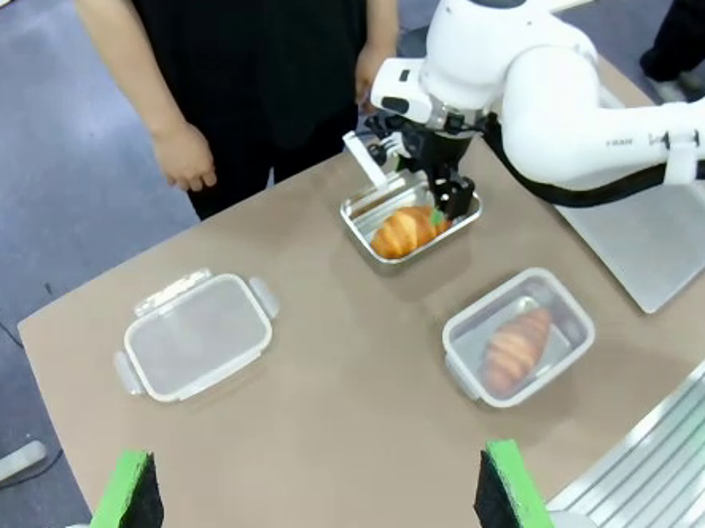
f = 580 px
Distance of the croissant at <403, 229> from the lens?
795 mm
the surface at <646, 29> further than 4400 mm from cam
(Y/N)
N
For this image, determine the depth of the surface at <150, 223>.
1892 mm
